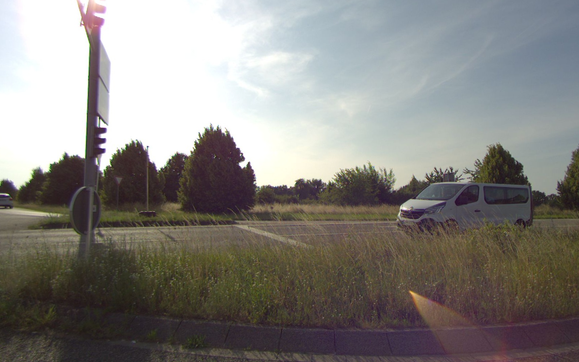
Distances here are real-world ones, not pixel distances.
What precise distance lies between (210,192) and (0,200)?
71.4 ft

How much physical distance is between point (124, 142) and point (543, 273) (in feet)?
144

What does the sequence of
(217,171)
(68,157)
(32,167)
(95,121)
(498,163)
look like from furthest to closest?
(32,167)
(68,157)
(498,163)
(217,171)
(95,121)

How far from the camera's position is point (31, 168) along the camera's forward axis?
2473 inches

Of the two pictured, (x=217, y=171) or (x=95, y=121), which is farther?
(x=217, y=171)

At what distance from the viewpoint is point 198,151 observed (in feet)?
105

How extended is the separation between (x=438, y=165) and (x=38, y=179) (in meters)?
65.3

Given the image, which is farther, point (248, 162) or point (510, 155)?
point (510, 155)

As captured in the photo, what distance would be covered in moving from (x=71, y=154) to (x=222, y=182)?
32.5m

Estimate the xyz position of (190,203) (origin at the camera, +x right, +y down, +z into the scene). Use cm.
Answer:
(-880, 193, 3255)

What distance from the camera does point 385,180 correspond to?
178 feet

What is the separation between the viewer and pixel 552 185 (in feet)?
150

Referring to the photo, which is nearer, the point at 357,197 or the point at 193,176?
the point at 193,176

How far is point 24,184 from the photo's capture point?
61590 millimetres

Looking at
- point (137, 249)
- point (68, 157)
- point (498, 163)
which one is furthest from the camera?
point (68, 157)

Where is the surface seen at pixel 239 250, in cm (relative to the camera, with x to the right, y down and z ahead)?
(-80, 107, 582)

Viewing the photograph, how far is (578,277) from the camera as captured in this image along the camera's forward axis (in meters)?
5.15

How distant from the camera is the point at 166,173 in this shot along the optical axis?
54.6m

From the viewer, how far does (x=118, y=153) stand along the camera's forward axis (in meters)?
42.0

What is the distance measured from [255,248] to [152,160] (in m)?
42.4

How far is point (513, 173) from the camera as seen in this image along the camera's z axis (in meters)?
38.1

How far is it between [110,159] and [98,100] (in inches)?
1201

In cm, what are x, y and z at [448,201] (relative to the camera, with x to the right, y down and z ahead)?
(517, 65, 1129)
